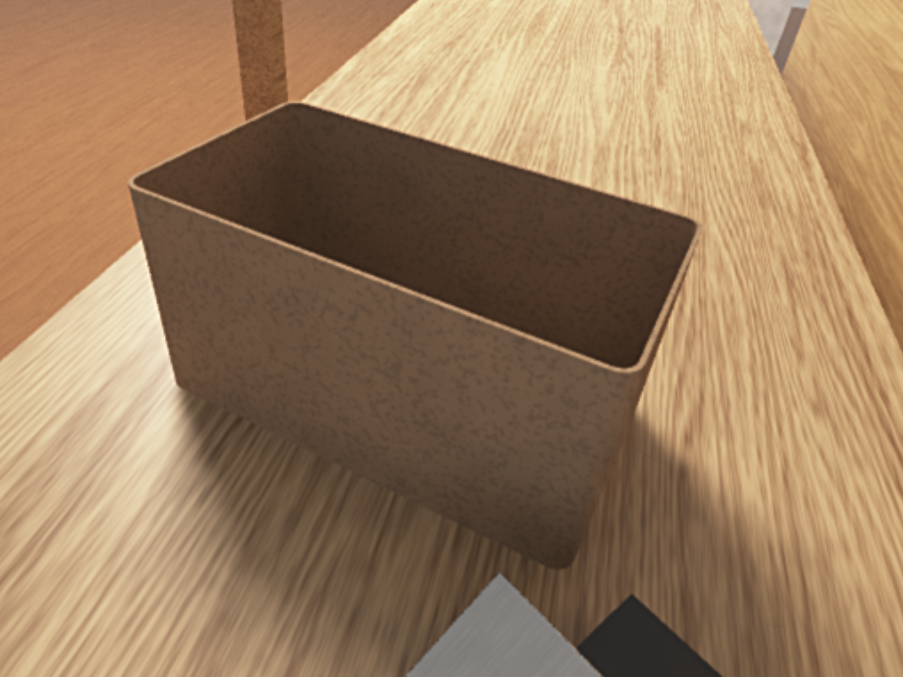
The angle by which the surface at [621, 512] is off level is 0°.
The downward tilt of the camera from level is 40°.
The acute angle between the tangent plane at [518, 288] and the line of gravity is 0°.
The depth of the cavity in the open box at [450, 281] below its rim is 140 mm.
